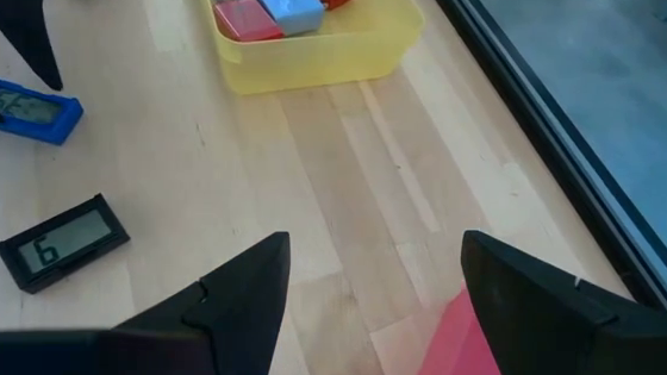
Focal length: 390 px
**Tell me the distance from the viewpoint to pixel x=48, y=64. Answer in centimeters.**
approximately 26.9 centimeters

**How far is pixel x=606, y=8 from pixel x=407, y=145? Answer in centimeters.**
approximately 271.4 centimeters

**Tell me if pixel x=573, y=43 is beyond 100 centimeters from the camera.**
yep

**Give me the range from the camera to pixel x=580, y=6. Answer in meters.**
approximately 2.223 meters

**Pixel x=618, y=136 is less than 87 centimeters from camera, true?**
nope

